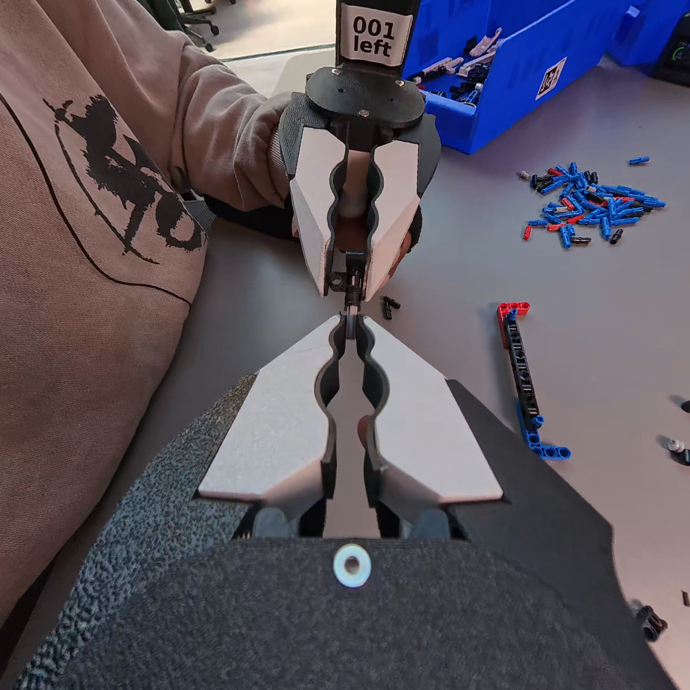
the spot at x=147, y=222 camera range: 10.4 in
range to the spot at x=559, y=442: 7.8 in
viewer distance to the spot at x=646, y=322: 9.0 in
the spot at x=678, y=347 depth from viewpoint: 8.5 in
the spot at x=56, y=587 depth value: 8.1 in
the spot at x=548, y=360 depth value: 8.9 in
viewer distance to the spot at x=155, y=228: 10.7 in
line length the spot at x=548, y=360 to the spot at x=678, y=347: 3.5 in
